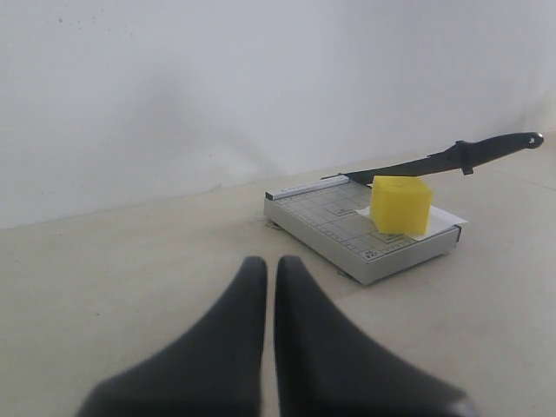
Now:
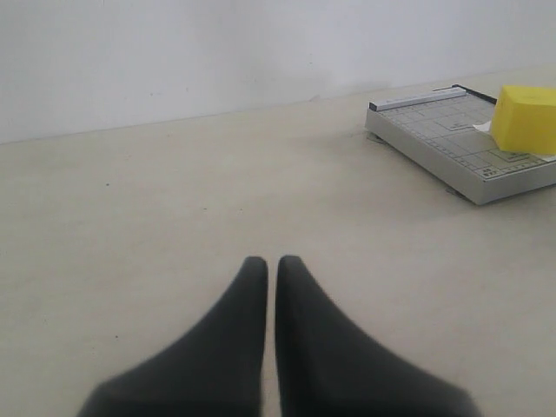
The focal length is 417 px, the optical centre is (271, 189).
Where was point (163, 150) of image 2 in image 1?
[53, 250]
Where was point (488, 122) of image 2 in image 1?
[368, 207]
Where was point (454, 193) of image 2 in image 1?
[345, 274]
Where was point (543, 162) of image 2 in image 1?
[415, 241]
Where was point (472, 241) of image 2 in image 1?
[362, 321]
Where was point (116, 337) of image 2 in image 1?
out of view
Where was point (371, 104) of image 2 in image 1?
[267, 194]
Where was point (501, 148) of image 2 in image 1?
[380, 231]
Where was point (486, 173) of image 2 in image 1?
[368, 255]
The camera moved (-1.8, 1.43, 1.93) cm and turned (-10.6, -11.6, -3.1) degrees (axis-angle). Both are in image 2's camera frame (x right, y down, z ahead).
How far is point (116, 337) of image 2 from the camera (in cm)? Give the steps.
Match in image 1: out of view, so can't triangulate
Depth by eye ≈ 32.7 cm
